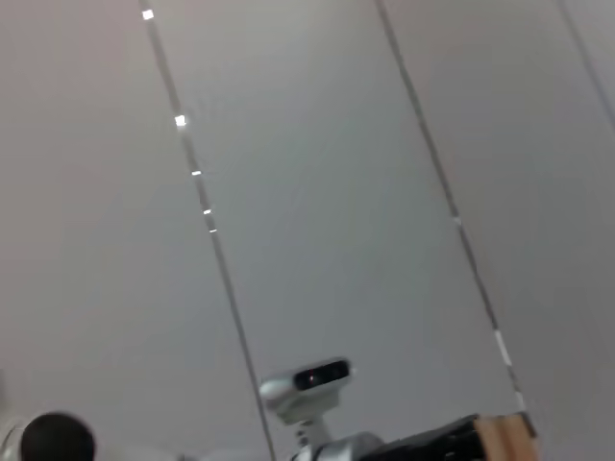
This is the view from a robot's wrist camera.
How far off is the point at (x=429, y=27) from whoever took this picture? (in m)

1.01

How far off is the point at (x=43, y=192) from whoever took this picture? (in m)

0.89

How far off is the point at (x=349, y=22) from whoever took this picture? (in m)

1.04

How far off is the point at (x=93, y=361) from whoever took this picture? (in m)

0.85

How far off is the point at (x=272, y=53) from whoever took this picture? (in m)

1.01

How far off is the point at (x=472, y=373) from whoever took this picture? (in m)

0.94

